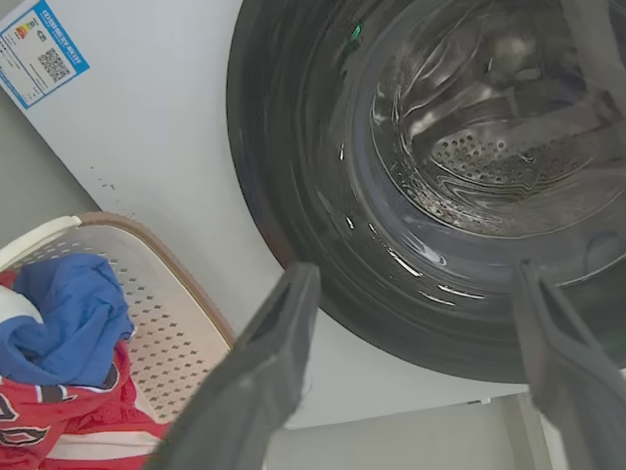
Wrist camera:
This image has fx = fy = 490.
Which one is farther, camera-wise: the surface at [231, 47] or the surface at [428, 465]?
the surface at [428, 465]
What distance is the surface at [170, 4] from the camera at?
approx. 0.462 meters
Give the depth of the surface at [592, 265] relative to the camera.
approx. 0.440 meters
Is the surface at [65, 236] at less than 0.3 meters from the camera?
no
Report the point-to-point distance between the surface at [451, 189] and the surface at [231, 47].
approx. 0.246 meters
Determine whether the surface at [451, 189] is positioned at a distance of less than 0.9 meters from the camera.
yes
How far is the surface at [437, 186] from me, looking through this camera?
approx. 0.507 meters
